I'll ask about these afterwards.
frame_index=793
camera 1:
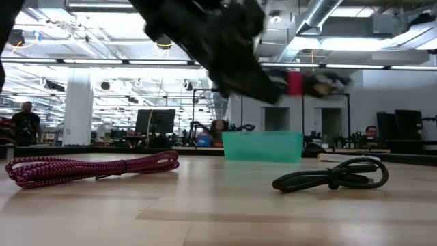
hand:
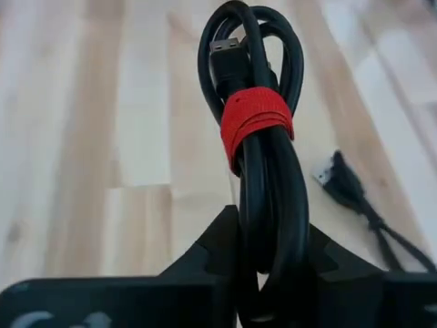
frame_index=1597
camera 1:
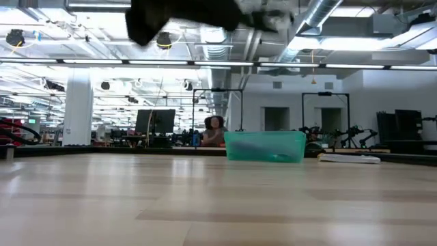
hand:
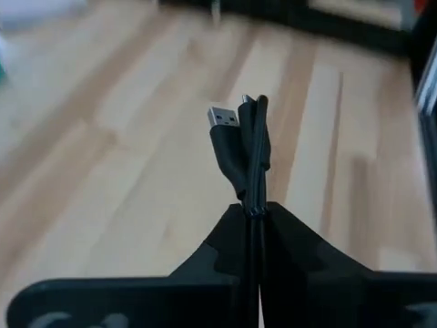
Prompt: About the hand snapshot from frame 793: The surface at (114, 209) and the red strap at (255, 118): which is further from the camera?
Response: surface at (114, 209)

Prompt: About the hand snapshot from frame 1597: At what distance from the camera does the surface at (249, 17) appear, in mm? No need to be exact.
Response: 477

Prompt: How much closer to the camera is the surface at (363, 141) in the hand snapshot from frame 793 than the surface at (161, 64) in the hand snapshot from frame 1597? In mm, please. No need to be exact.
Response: 142

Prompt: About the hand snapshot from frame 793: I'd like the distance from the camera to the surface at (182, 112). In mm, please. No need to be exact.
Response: 244

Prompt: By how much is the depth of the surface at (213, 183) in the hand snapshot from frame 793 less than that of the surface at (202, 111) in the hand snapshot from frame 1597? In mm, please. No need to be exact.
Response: 121

